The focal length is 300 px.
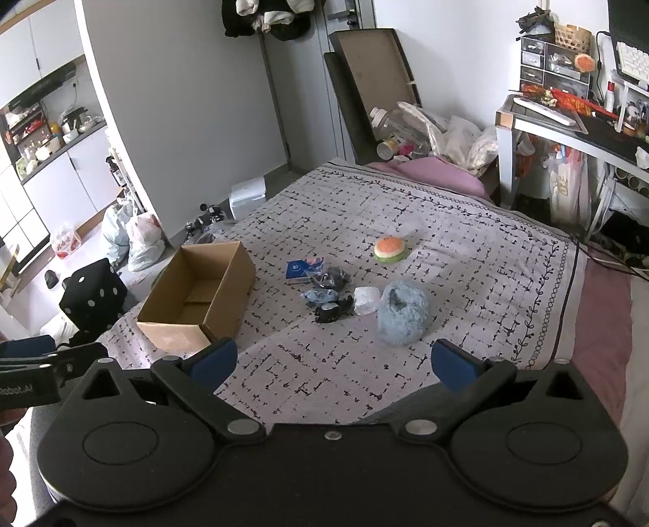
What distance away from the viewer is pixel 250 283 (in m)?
0.559

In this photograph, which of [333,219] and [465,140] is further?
[465,140]

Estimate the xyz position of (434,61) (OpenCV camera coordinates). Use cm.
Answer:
(37.9, -77.0, 89.8)

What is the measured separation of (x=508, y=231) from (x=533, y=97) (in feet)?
1.334

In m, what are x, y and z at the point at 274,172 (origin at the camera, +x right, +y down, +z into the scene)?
(-0.375, -0.604, 1.850)

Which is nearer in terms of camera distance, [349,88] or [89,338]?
[349,88]

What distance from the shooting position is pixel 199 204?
1.551 m

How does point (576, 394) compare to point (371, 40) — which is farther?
point (371, 40)

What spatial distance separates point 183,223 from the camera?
1521mm

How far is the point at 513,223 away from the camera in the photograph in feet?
1.847

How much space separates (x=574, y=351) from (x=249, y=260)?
590 mm

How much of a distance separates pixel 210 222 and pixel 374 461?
1.611 metres

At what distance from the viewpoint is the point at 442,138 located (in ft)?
2.649

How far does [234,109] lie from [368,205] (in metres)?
1.222

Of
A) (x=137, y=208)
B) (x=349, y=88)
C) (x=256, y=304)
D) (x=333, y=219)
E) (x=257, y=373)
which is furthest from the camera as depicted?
(x=137, y=208)

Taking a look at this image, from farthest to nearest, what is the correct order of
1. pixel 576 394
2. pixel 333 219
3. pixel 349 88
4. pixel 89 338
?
pixel 89 338 > pixel 349 88 > pixel 333 219 > pixel 576 394

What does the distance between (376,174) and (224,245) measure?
0.457 meters

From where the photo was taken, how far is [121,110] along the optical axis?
0.997 m

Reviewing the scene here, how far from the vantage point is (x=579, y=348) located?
346mm

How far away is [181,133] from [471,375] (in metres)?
1.621

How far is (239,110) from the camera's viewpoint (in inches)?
58.31

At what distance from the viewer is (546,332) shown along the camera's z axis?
0.387 m

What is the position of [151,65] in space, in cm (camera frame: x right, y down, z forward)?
(-84.9, -94.2, 99.3)
